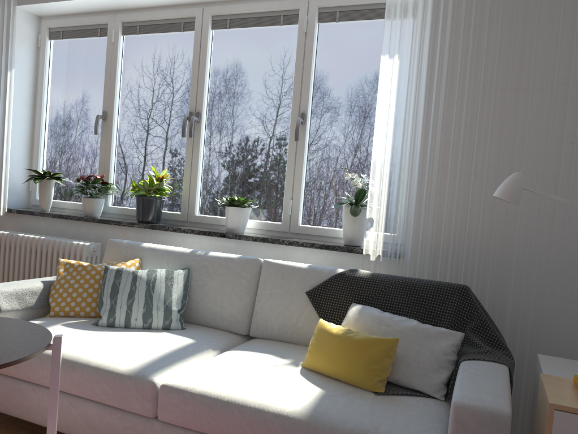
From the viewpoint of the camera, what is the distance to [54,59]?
13.0ft

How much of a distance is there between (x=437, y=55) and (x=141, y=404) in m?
2.10

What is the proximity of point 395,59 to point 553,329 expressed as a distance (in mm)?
1533

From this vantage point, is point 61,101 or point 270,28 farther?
point 61,101

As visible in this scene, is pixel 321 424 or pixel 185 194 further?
pixel 185 194

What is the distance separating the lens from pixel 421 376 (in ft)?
6.31

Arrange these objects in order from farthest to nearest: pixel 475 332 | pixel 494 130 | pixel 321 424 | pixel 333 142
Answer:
pixel 333 142, pixel 494 130, pixel 475 332, pixel 321 424

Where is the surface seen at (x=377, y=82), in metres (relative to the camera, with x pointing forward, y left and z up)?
(2.99, -0.52, 0.79)

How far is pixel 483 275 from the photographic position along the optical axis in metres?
2.44

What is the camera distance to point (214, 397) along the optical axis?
1.81 meters

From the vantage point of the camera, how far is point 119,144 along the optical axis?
3.72m

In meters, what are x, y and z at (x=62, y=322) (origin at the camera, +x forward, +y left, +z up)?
(2.47, 1.12, -0.52)

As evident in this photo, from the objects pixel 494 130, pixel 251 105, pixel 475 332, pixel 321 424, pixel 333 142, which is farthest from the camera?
pixel 251 105

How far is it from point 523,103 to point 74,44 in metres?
3.25

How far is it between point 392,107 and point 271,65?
3.23 ft

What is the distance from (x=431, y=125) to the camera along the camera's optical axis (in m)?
2.55

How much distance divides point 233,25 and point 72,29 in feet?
4.64

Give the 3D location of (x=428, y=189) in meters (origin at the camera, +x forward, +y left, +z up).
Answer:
(2.55, -0.71, 0.14)

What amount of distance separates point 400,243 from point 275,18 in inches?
65.9

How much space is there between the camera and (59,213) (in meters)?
3.63

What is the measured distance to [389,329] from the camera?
2.10 metres

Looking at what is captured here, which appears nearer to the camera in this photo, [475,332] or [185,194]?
[475,332]

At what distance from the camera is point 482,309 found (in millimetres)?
2262
